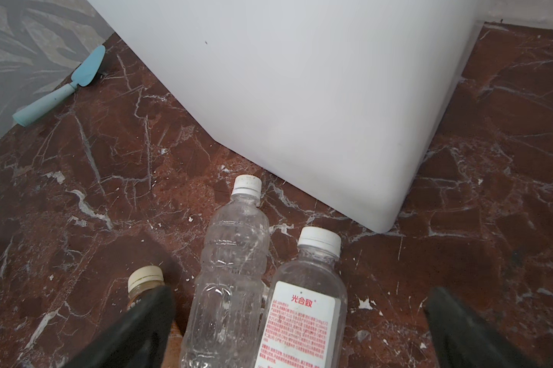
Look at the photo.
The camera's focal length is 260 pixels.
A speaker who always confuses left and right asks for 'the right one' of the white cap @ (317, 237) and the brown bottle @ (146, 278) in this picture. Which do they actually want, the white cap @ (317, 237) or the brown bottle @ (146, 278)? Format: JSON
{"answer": "the brown bottle"}
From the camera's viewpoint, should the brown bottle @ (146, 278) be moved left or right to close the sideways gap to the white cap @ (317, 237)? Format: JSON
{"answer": "right"}
